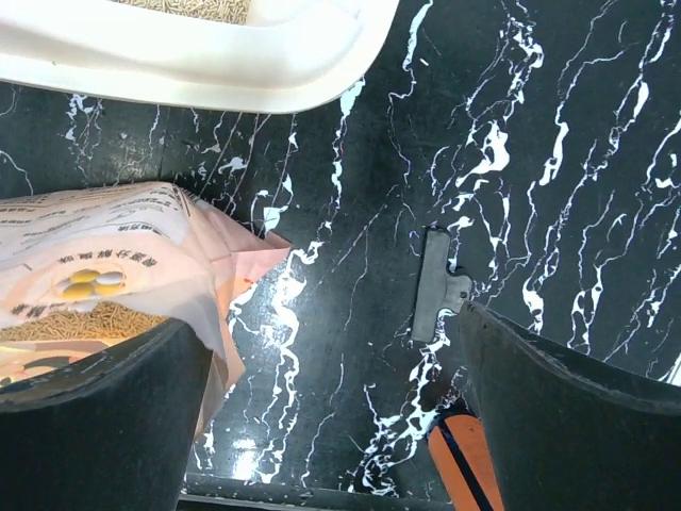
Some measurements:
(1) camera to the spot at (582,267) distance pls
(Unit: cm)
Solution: About 37.8cm
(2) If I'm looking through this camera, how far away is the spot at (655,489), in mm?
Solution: About 61mm
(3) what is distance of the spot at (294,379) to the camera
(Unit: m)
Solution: About 0.374m
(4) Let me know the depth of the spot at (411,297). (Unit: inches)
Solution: About 14.4in
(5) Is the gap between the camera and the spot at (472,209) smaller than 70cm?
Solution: Yes
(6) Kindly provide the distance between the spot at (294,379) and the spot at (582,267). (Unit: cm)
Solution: About 28.1cm
